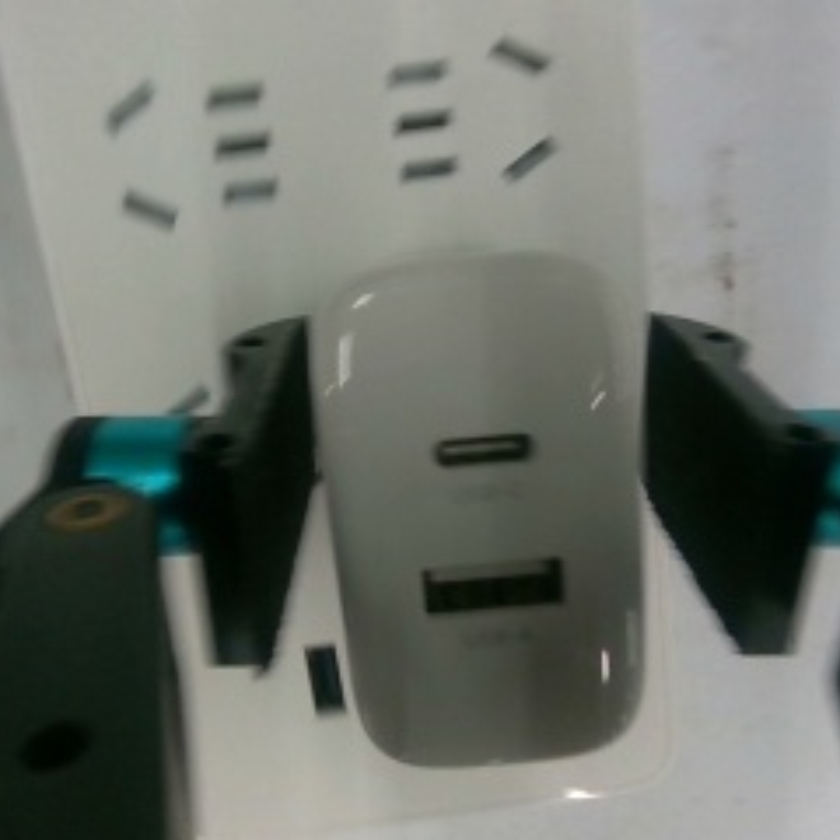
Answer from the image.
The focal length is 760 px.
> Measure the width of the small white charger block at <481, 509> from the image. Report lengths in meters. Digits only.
0.034
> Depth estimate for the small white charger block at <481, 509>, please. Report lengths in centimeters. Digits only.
8.5
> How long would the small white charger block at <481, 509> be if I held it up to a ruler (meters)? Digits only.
0.060
